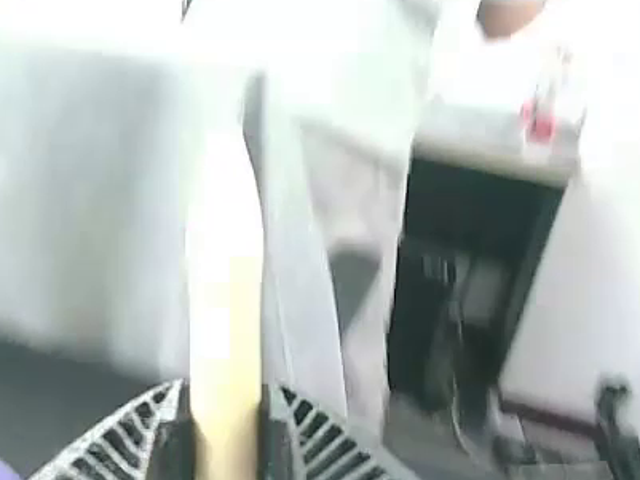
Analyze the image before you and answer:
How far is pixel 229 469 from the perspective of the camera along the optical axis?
4.82 inches

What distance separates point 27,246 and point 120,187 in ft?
0.306

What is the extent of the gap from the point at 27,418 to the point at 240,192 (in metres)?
0.405

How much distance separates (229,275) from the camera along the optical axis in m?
0.115

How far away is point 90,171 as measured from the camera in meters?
0.512

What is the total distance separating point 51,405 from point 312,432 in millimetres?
406

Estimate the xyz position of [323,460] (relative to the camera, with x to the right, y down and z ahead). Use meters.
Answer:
(0.000, 0.032, 0.104)

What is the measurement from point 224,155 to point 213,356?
0.033m

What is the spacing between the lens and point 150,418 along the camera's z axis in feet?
0.375

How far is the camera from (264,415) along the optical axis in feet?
0.398

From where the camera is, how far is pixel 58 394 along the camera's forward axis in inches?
18.95

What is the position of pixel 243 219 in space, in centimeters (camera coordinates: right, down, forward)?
(-1.2, -0.3, 11.4)

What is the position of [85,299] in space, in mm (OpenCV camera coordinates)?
(-180, 45, 546)

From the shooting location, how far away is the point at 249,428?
12.2 centimetres

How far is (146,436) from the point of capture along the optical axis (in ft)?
0.357

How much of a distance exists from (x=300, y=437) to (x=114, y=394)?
410 mm

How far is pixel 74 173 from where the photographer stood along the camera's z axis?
1.687 ft

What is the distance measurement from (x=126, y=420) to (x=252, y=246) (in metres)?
0.034
